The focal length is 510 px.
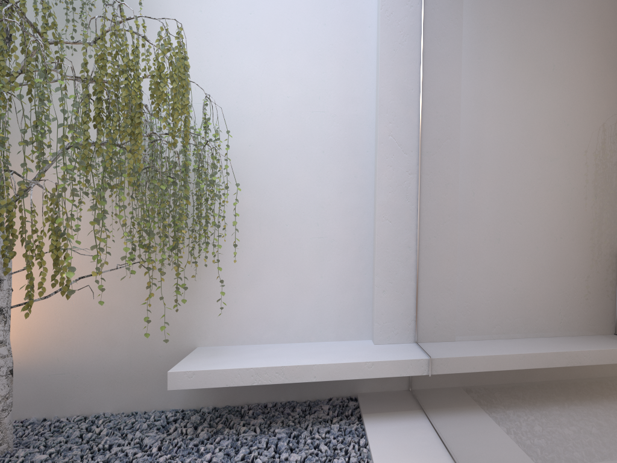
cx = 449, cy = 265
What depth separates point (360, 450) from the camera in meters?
2.76

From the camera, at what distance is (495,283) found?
195 centimetres

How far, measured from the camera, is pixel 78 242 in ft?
9.74

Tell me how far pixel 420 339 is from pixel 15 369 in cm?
252

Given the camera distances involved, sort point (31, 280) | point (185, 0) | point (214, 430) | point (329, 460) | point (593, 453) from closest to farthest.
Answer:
point (593, 453) < point (31, 280) < point (329, 460) < point (214, 430) < point (185, 0)

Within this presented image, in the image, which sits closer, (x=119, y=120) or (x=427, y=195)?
(x=119, y=120)

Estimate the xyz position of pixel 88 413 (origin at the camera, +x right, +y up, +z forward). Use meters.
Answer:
(-2.32, -0.95, 3.27)

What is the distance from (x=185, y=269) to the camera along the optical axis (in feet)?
11.1

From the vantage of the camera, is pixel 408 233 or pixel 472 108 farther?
pixel 408 233

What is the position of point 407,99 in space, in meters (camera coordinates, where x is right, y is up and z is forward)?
(-0.33, 1.14, 3.49)

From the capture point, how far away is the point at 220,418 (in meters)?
3.18

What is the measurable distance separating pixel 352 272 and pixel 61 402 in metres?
1.98

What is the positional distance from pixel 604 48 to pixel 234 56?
297cm

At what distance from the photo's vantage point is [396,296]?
139 inches

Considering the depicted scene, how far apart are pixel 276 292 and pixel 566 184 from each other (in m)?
2.64

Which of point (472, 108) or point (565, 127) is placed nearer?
point (565, 127)

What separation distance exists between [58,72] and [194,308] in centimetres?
158

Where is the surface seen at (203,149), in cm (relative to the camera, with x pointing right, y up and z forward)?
(-148, 69, 300)

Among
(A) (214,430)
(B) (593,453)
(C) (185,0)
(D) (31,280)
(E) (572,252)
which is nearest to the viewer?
(B) (593,453)

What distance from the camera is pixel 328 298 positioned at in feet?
11.8

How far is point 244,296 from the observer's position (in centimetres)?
347

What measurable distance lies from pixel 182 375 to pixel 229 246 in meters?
0.99

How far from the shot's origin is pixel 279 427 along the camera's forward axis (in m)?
3.06
